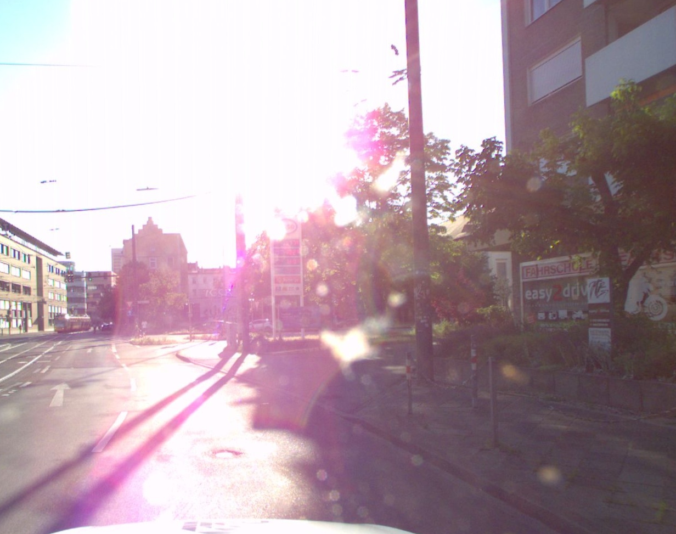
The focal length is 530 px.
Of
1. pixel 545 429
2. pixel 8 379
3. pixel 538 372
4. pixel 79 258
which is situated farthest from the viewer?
pixel 79 258

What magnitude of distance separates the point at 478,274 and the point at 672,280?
6116 centimetres

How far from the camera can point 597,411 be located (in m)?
8.09

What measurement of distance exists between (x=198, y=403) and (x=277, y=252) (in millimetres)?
20201

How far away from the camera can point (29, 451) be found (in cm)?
565

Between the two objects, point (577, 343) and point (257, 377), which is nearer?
point (577, 343)

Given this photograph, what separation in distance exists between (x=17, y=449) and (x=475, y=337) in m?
9.78

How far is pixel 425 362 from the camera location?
11.5 meters

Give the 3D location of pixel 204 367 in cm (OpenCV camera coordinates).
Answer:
(-501, 366, 1882)

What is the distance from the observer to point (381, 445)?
270 inches

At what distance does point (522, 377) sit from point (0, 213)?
2075 cm

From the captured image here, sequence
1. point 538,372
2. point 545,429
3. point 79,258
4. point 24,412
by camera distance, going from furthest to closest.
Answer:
1. point 79,258
2. point 538,372
3. point 24,412
4. point 545,429

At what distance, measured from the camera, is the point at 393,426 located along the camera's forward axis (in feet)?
24.4

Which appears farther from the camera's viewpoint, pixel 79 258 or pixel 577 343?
pixel 79 258

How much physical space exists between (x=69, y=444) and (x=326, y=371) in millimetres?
9307

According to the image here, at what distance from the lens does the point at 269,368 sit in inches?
652

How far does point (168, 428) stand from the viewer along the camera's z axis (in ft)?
24.1

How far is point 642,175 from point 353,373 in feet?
23.6

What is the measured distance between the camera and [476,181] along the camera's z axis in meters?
12.6

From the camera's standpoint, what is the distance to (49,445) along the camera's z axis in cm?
605

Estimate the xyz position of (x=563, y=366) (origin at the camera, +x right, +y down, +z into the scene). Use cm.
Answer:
(350, 166, 962)

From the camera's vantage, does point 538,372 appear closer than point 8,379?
Yes

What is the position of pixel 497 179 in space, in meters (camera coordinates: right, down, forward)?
(3.19, -1.78, 12.67)
